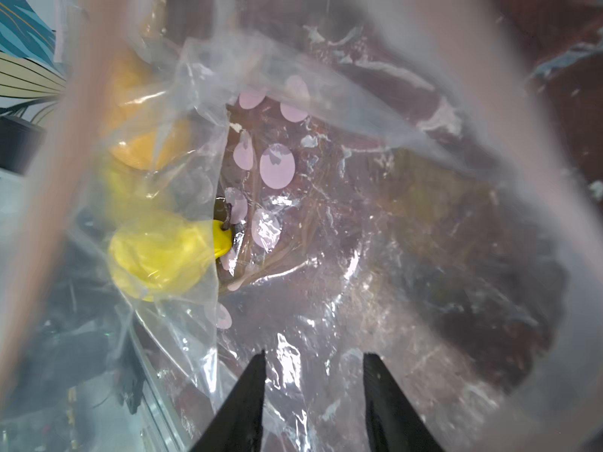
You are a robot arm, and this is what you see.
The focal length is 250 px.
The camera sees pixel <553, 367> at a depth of 9 centimeters.
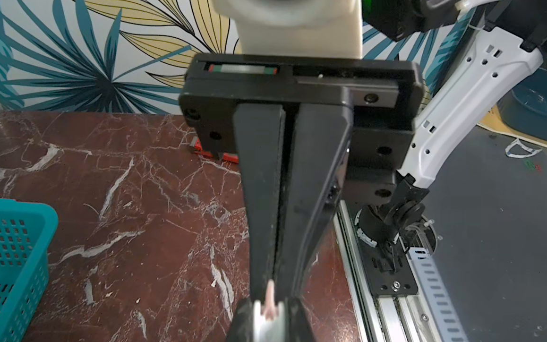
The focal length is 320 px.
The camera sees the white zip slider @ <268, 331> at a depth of 10 centimeters.
